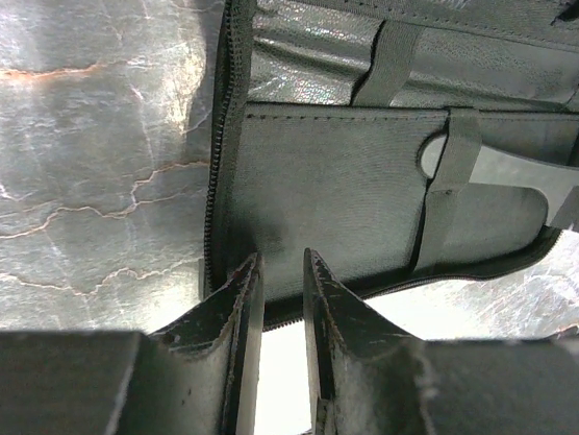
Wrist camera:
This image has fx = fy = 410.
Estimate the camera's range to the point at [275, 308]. Estimated at 165 millimeters.
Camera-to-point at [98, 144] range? Approximately 113 millimeters.
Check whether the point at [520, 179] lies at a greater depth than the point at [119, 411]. Yes
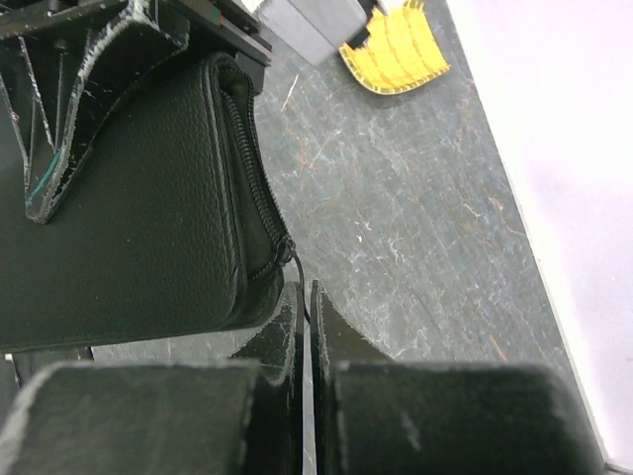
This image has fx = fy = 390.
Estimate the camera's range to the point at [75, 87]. Estimated at 144 millimeters.
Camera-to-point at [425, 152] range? Approximately 638 millimeters.
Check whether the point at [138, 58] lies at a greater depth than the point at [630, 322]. No
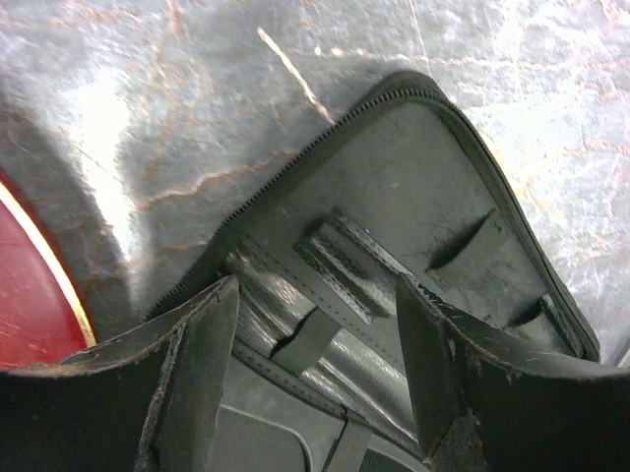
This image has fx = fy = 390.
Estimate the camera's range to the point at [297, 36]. Estimated at 132 millimeters.
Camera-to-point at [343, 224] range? Approximately 160 millimeters.
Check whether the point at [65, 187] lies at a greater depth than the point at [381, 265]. No
